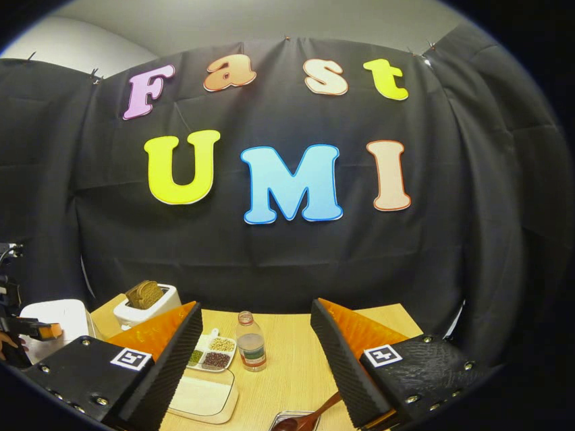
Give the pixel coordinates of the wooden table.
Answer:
(287, 384)

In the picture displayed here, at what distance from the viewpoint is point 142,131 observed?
0.735 meters

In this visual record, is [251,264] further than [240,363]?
Yes

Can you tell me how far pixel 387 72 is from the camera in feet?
2.485

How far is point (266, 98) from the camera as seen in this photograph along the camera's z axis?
0.778m

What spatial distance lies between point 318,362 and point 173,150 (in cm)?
98.0

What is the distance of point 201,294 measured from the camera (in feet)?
2.607

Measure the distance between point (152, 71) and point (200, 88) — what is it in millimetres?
324

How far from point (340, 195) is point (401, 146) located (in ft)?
1.182

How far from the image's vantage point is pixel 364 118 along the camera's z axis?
0.773 m

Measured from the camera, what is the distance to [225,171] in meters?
0.785

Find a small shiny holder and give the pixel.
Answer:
(284,416)

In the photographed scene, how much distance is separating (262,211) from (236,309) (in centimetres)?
46.3

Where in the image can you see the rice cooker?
(58, 317)

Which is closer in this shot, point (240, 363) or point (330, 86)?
point (240, 363)

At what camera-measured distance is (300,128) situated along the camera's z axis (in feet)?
2.569

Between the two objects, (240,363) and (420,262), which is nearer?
(240,363)

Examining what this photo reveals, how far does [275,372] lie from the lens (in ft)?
1.359

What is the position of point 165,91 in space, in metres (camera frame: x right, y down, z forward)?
(-0.540, -0.665, 0.746)

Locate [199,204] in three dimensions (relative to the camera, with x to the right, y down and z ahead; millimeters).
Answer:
(-333, -47, 785)
